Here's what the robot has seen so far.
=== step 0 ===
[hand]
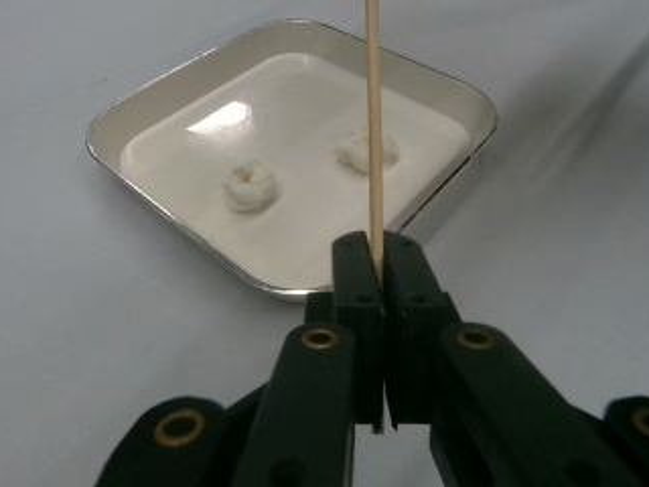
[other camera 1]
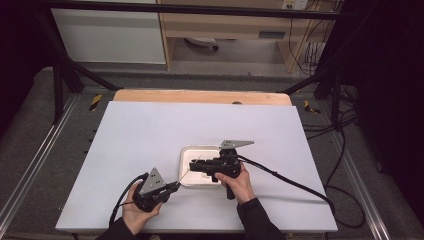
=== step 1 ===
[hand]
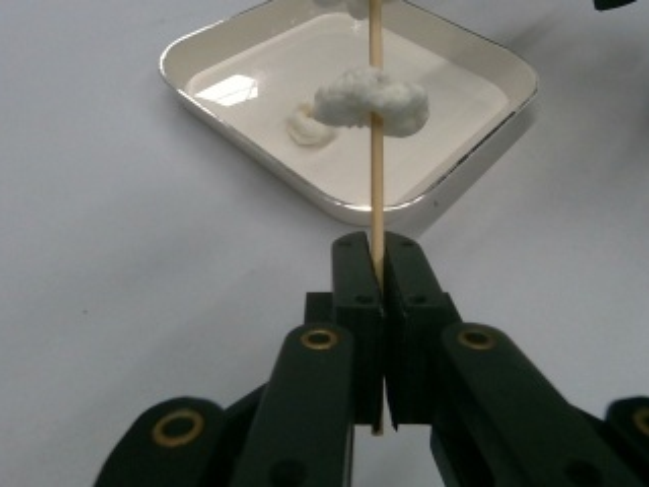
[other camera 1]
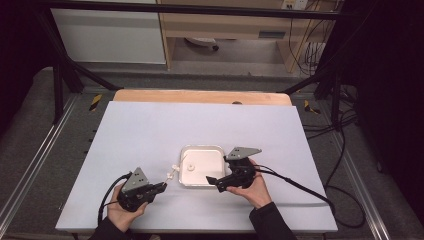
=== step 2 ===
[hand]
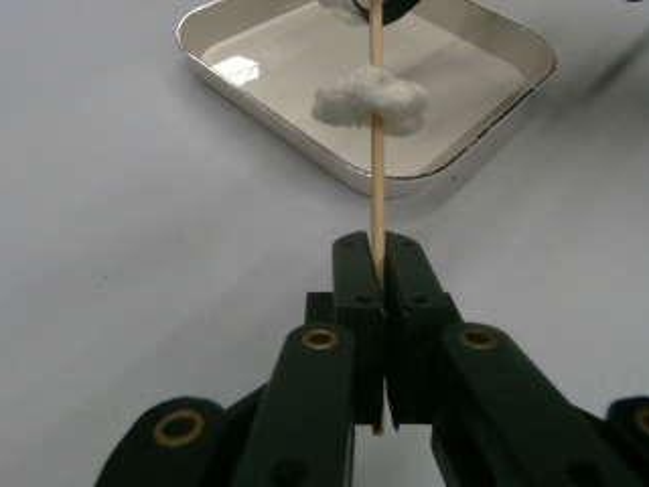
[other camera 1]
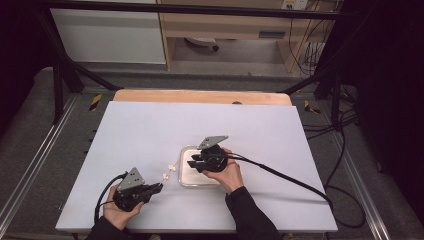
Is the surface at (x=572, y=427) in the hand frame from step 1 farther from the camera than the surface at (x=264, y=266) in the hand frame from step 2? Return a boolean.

False

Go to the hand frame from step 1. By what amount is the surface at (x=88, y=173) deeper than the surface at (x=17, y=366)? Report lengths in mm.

50

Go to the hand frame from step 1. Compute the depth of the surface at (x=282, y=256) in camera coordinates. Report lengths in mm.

171

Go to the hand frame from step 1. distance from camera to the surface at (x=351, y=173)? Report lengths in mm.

197

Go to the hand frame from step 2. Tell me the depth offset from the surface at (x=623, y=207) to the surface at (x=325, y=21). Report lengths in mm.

63

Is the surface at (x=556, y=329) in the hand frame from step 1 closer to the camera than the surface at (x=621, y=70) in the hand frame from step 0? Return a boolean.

True

